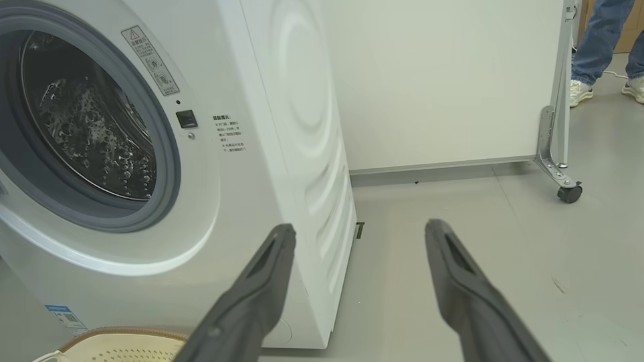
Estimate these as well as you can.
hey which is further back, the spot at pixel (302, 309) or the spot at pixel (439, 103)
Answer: spot at pixel (439, 103)
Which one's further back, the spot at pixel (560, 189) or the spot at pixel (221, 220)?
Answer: spot at pixel (560, 189)
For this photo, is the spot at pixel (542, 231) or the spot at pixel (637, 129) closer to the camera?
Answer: spot at pixel (542, 231)
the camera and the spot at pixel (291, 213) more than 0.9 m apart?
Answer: no
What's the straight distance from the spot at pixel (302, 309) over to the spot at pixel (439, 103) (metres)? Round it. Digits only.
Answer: 0.70
